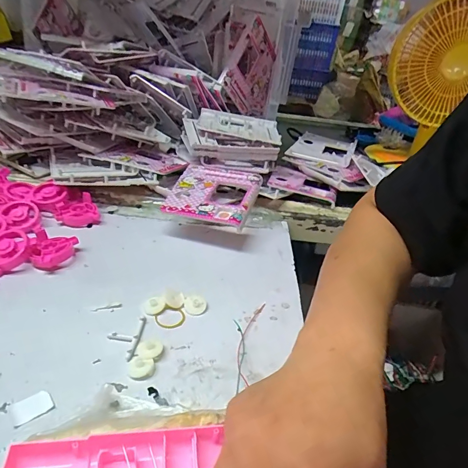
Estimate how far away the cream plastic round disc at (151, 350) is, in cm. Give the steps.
Opposite edges: (135, 350), (163, 350)
True size ≈ 2.5 cm
Size in the image = 163 - 135 = 28 px
Focal length ≈ 370 px
Depth = focal length × true size / size in the image = 370 × 2.5 / 28 = 33.0 cm
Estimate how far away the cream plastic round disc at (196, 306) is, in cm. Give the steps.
Opposite edges: (183, 305), (207, 305)
True size ≈ 2.5 cm
Size in the image = 207 - 183 = 24 px
Depth = focal length × true size / size in the image = 370 × 2.5 / 24 = 38.5 cm
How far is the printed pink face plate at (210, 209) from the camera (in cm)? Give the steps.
Opposite edges: (173, 186), (253, 204)
True size ≈ 11.6 cm
Size in the image = √((253 - 173)² + (204 - 186)²) = 82 px
Depth = focal length × true size / size in the image = 370 × 11.6 / 82 = 52.3 cm
